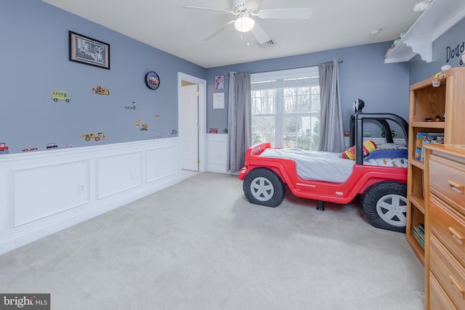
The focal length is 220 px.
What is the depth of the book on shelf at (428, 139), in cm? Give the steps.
Opposite edges: (415, 142), (443, 142)
Physical size ~ 23.3 cm
Apparent size = 443 - 415 = 28 px
Depth = focal length * physical size / apparent size = 220 * 23.3 / 28 = 183.1 cm
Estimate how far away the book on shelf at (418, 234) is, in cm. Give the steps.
Opposite edges: (422, 224), (422, 248)
Physical size ~ 20.7 cm
Apparent size = 248 - 224 = 24 px
Depth = focal length * physical size / apparent size = 220 * 20.7 / 24 = 189.8 cm
